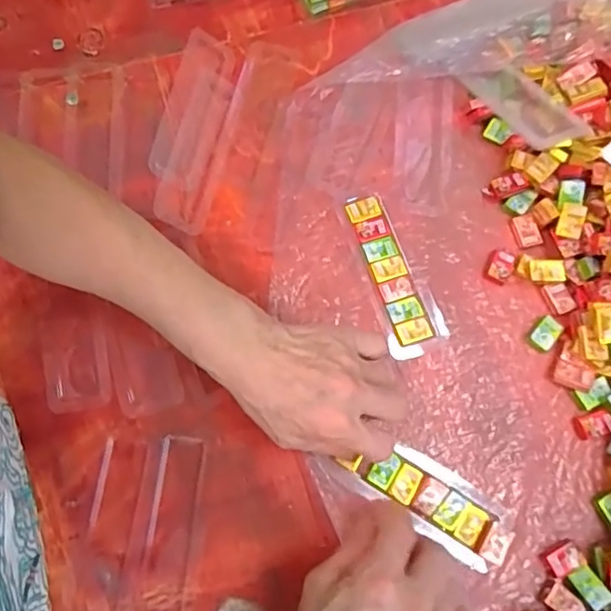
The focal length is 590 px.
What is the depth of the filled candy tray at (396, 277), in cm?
45.8
